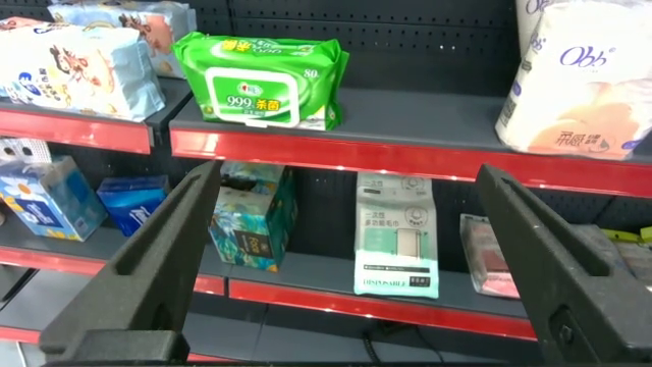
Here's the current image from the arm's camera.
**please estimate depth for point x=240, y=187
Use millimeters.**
660 mm or so.

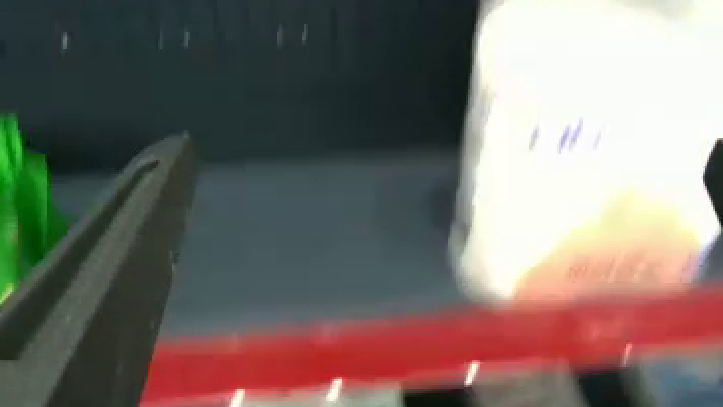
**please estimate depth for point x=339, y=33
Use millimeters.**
567 mm or so.

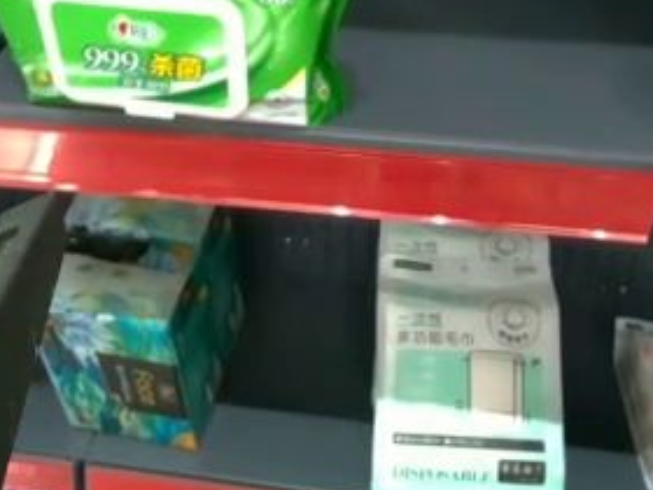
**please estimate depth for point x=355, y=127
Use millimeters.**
441 mm or so.

